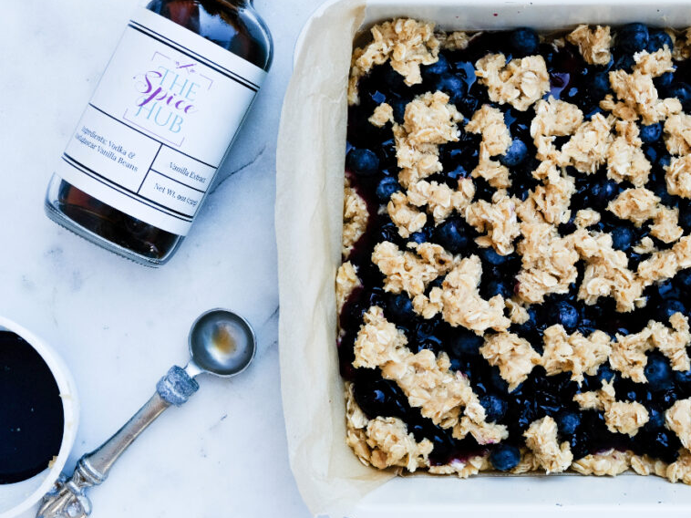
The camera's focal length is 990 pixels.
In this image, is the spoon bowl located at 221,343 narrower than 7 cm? Yes.
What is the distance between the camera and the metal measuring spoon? Around 44.7 cm.
